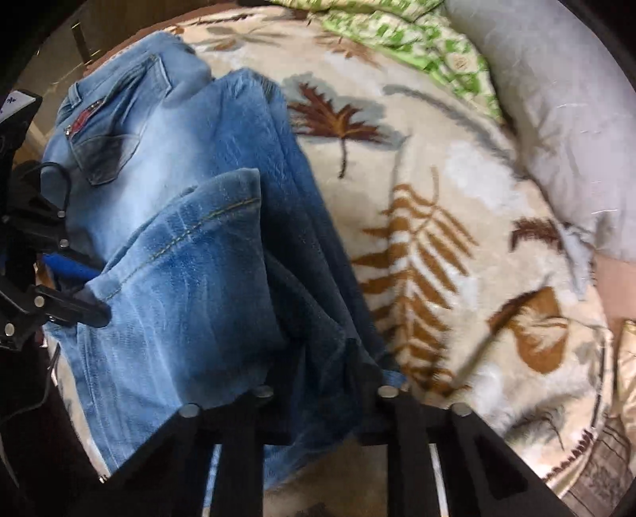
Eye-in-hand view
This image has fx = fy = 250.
Prompt: Quick one: depth of the blanket seen at (437, 247)?
Response: 17.2 cm.

Prompt: I'm checking: the spot at pixel (375, 442) further than 10 cm from the camera?
Response: No.

Prompt: What's the range from the camera to the spot at pixel (454, 123)?
Response: 21.6 cm.

Prompt: Say the depth of the spot at pixel (244, 215).
Response: 9.1 cm.

Prompt: the depth at the spot at pixel (250, 98)?
Response: 11.9 cm.

